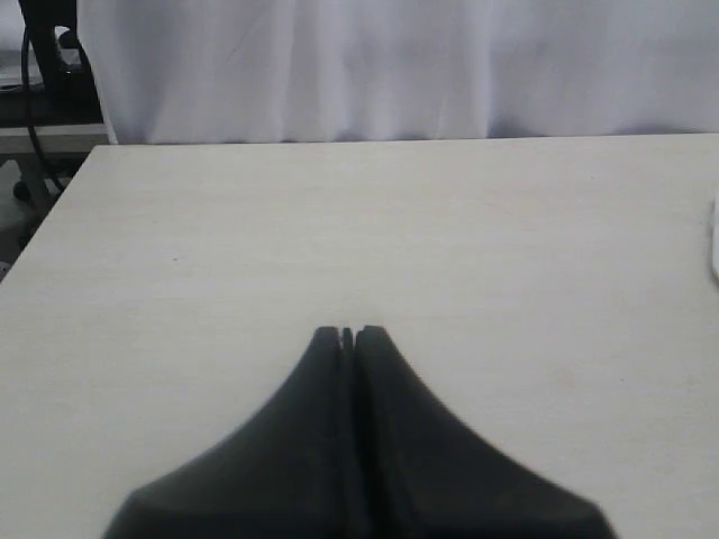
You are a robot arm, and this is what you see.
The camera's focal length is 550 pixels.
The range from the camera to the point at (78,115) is 73cm.
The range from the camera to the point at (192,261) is 47cm.
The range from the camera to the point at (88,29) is 59cm.
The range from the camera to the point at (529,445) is 32cm.
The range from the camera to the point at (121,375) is 36cm.
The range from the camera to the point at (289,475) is 6cm.
